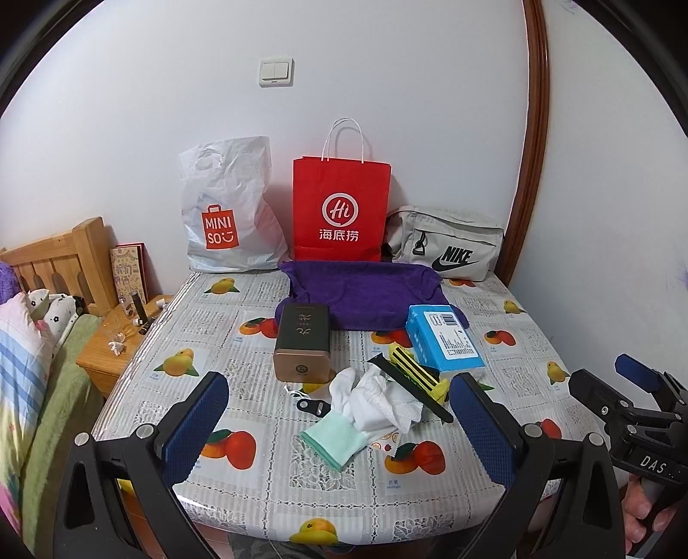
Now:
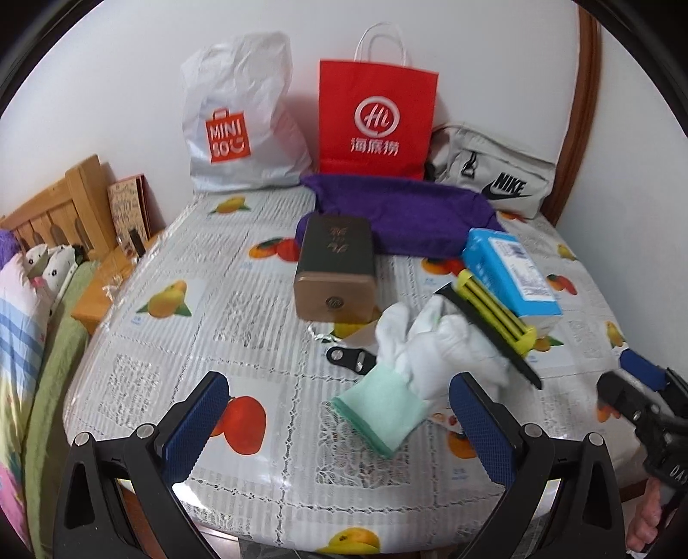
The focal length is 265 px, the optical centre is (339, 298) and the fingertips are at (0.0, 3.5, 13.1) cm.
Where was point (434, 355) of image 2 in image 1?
[364, 402]
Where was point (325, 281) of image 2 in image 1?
[294, 354]
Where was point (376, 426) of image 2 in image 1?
[330, 450]
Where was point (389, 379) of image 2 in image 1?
[339, 420]
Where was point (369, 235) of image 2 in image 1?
[326, 320]
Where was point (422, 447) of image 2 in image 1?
[364, 465]
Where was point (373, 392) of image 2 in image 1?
[327, 428]
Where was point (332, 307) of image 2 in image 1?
[300, 372]
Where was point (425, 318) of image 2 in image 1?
[368, 378]
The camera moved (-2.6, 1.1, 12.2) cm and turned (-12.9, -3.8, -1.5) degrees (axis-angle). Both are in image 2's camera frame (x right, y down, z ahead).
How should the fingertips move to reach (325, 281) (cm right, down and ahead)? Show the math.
Same point in image 1: (294, 354)
Lens distortion: too large to triangulate
Depth by eye ≈ 24.5 cm
Right of the camera = (x - centre x) * depth / focal length = (325 - 339) * 24.5 / 265 = -1.3 cm
Down from the camera = (y - centre y) * depth / focal length = (281 - 298) * 24.5 / 265 = -1.6 cm
Offset = (right, down, depth) - fingertips = (-1.3, -1.6, 24.5) - (0.0, 3.5, 13.1) = (-1.3, -5.1, 11.4) cm
Is that point where the fingertips would close? no
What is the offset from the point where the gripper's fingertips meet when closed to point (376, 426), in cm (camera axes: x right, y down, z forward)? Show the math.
Same point in image 1: (330, 450)
Lens distortion: too large to triangulate
Depth by eye ≈ 20.1 cm
Right of the camera ≈ 3.0 cm
Down from the camera ≈ 10.6 cm
Offset = (right, down, depth) - fingertips = (3.0, 10.6, 20.1) - (0.0, 3.5, 13.1) = (3.0, 7.1, 7.0) cm
Is that point where the fingertips would close? no
